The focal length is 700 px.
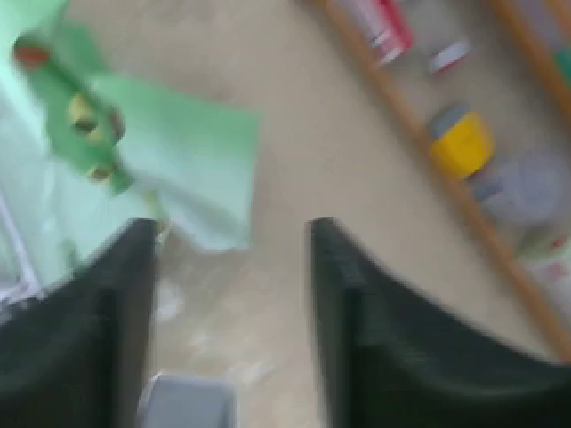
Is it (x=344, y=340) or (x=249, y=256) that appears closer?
(x=344, y=340)

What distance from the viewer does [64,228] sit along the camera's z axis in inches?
12.14

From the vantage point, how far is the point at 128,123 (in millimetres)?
346

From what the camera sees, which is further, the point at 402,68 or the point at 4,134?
the point at 402,68

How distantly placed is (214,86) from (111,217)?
19.7 centimetres

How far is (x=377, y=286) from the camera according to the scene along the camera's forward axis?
4.15 inches

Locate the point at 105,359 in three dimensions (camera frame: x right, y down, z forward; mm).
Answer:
(-23, 19, 91)

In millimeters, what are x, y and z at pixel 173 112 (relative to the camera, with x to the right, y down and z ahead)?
(-62, -56, 379)

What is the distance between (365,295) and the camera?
10.1 centimetres

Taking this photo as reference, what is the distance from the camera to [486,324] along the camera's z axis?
579 millimetres

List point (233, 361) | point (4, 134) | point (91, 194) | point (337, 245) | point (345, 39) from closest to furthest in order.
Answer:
point (337, 245) → point (4, 134) → point (91, 194) → point (233, 361) → point (345, 39)

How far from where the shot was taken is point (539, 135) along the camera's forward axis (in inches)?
25.28

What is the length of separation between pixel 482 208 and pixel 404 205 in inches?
2.65

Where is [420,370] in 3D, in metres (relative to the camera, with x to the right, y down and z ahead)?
(0.013, 0.015, 0.072)

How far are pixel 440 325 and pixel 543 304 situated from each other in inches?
21.07

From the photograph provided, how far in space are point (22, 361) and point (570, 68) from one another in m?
0.659

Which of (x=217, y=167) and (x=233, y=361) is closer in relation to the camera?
(x=217, y=167)

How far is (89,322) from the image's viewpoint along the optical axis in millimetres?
90

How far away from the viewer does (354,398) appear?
92 mm

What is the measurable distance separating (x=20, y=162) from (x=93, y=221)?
5.8cm

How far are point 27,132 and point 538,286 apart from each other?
44.7 centimetres

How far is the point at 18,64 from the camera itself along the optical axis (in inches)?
11.47

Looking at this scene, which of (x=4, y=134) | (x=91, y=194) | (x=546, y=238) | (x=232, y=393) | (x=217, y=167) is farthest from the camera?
(x=546, y=238)
